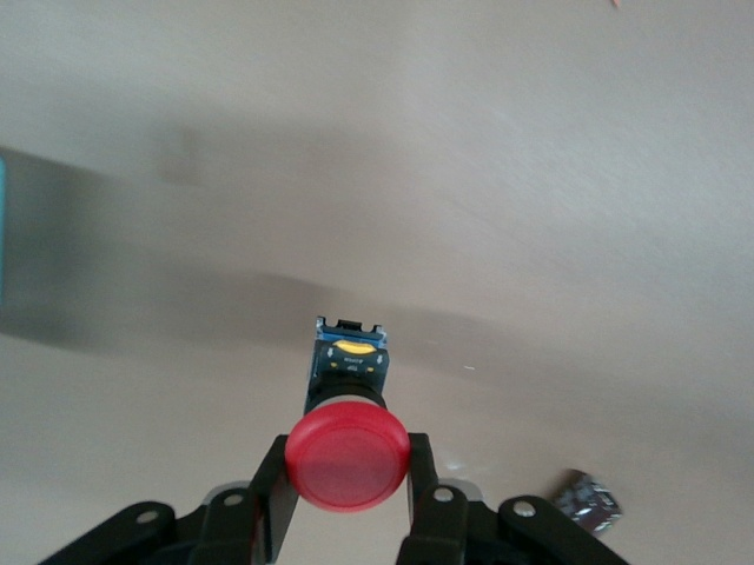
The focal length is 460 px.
Q1. Using screen coordinates where y increases downward, is the dy needed to move a cursor from the yellow button at pixel (351, 347) to the red button at pixel (346, 450) positive or negative?
1) positive
2) negative
A1. 1) positive

Q2. Suppose the image is mirrored top-to-bottom; is the yellow button at pixel (351, 347) then positioned lower in it than the red button at pixel (346, 450)?
1) yes
2) no
A2. 1) yes

